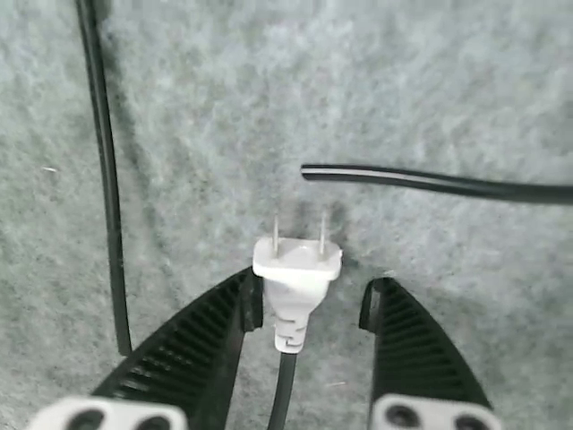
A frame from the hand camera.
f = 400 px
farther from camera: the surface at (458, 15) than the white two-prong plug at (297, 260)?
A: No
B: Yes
A
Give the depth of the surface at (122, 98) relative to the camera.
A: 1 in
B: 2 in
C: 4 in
C
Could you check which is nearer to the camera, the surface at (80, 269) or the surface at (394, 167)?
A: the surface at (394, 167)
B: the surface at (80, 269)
A
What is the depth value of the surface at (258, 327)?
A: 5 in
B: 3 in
A
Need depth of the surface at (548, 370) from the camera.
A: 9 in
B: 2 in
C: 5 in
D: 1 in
C
